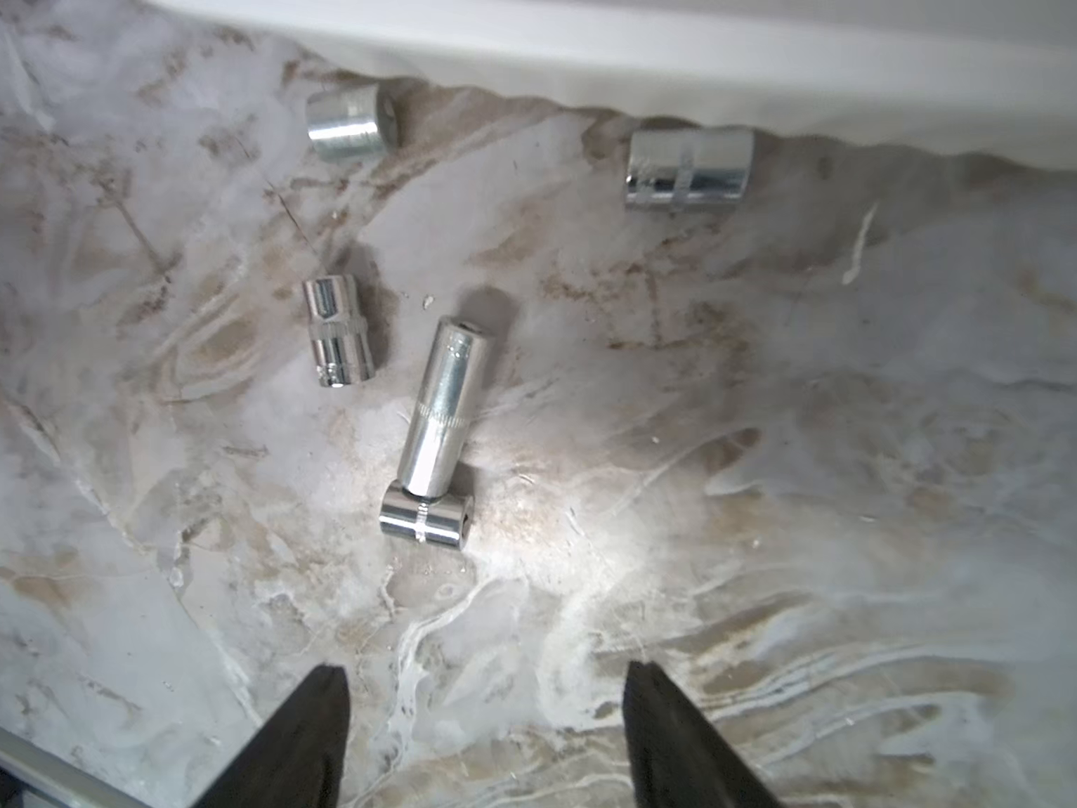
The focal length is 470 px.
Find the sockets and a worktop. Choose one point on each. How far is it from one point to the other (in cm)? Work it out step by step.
Sockets: at (337, 339), depth ≈ 13.4 cm
Worktop: at (846, 475), depth ≈ 12.7 cm
Gap in the image plane ≈ 14.4 cm
Depth gap = 13.4 - 12.7 = 0.7 cm
Distance = √(gap in the image plane² + depth gap²) = √(14.4² + 0.7²) = 14.4 cm
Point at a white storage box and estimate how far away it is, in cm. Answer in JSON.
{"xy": [627, 29], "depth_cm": 5.9}
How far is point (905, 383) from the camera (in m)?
0.119
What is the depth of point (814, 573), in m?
0.136
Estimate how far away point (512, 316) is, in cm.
13.7
